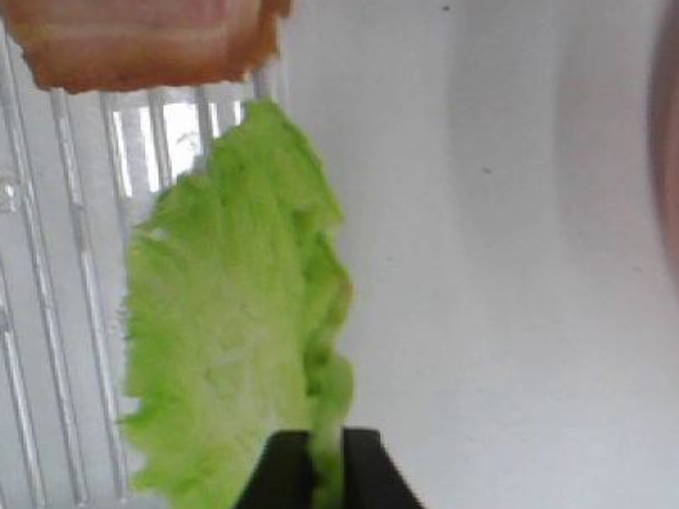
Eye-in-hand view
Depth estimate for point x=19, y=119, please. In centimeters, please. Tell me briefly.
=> In camera coordinates, point x=19, y=119 has a depth of 19.2 centimetres.
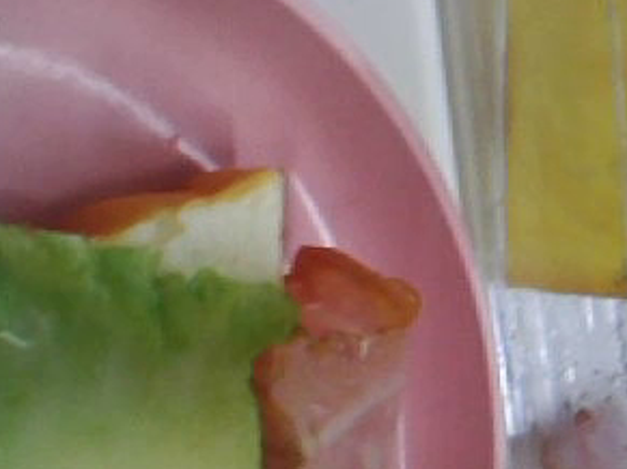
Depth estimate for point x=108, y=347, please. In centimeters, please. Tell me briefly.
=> In camera coordinates, point x=108, y=347 has a depth of 15.6 centimetres.
